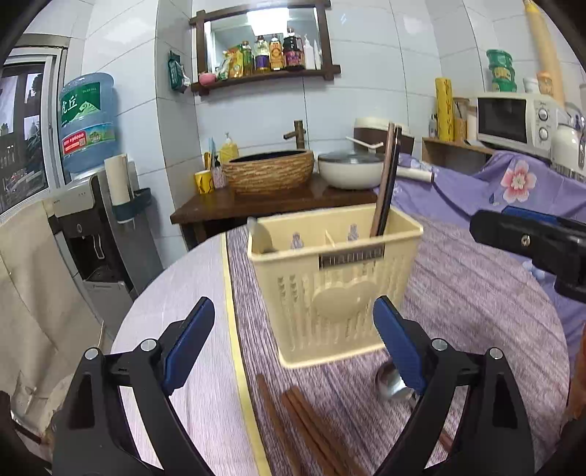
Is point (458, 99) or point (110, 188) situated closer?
point (110, 188)

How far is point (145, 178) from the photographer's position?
76.7 cm

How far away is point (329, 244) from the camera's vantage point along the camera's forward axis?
222mm

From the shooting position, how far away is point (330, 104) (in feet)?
3.339

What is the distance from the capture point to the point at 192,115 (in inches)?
37.81

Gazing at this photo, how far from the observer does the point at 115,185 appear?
56.1 centimetres

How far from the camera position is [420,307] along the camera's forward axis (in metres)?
0.276

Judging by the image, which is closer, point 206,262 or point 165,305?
point 165,305

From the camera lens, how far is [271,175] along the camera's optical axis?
2.509 ft

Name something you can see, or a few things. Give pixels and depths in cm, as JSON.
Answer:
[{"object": "white pot", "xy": [349, 171], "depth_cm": 74.6}, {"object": "spoon bowl", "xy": [258, 231], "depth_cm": 19.8}, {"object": "cream perforated utensil basket", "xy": [341, 289], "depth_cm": 17.3}, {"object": "woven basin", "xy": [269, 175], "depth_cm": 76.4}, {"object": "black chopstick", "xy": [393, 178], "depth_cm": 21.2}]

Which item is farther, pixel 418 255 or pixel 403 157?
pixel 403 157

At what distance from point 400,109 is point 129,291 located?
1578 mm

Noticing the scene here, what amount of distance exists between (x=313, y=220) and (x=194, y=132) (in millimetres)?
1091

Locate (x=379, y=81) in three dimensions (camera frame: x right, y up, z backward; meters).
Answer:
(0.474, 0.850, -0.948)

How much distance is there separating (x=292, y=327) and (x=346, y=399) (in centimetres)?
9.9

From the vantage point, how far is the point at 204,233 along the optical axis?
0.840 meters

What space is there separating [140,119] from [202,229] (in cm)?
53.6

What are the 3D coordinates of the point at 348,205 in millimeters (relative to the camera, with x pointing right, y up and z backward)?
(195, 112, -774)
